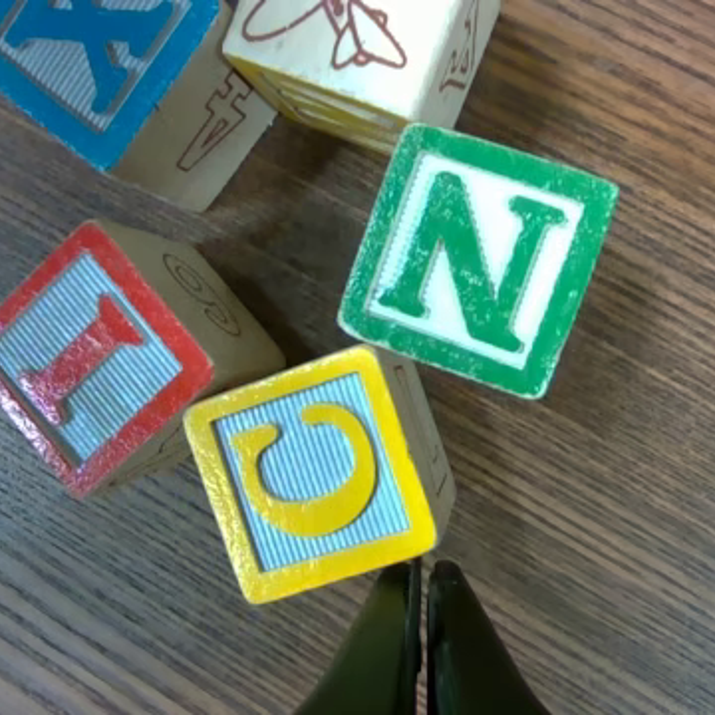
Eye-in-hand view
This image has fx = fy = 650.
1. Seen through the back of a slide of this image, which side holds the green cube near (x=479, y=251), right or left?
Left.
2. Which side should I shove the green cube near (x=479, y=251) from, right or left, so it slides out of the frame across the more distant side edge?
Right.
3. If a cover slid in from the right edge of the image, would the yellow cube near (x=316, y=443) be hidden before or after the blue-faced cube near (x=114, y=70)?
Before.
